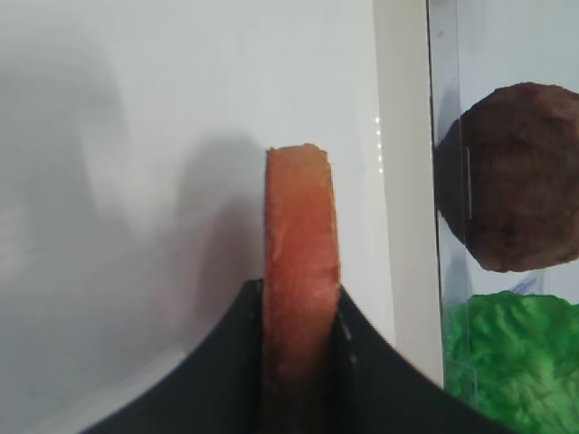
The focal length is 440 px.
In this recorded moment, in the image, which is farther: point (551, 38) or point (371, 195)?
point (551, 38)

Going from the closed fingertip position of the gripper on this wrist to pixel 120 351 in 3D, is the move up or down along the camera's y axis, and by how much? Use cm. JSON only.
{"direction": "down", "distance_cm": 2.3}

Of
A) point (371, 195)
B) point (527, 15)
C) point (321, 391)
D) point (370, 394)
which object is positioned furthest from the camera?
point (527, 15)

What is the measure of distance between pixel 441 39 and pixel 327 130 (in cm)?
6.6

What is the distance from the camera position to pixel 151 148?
0.147 metres

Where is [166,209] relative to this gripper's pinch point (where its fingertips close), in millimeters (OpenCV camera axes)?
(-44, -24, 31)

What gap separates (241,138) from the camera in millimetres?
168

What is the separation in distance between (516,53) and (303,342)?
29.0 cm

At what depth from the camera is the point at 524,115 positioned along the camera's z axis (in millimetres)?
192

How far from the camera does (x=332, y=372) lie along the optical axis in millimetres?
95

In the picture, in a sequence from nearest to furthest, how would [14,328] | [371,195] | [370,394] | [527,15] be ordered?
[370,394], [14,328], [371,195], [527,15]

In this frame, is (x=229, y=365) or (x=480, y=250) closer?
(x=229, y=365)

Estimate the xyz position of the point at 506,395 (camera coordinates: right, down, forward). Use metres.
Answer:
(0.123, 0.114, 0.255)

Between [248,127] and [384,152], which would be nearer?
[248,127]

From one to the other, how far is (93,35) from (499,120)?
0.552 ft

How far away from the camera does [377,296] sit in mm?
226

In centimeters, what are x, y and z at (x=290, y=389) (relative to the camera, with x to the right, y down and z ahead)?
(0.0, 3.9, 9.0)

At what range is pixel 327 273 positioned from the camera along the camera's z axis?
0.091 m

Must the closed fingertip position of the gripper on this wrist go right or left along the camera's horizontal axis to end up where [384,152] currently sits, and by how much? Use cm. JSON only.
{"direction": "right", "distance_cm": 4.5}

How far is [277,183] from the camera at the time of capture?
98mm

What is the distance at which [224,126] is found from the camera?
16.3 centimetres

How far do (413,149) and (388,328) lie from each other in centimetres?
9.5

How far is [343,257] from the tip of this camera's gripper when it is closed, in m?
0.090

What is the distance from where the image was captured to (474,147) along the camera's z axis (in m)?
0.216

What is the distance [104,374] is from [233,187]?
0.076m

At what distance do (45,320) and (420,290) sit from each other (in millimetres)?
167

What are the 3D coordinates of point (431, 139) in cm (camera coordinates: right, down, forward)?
(6.5, -2.6, 20.5)
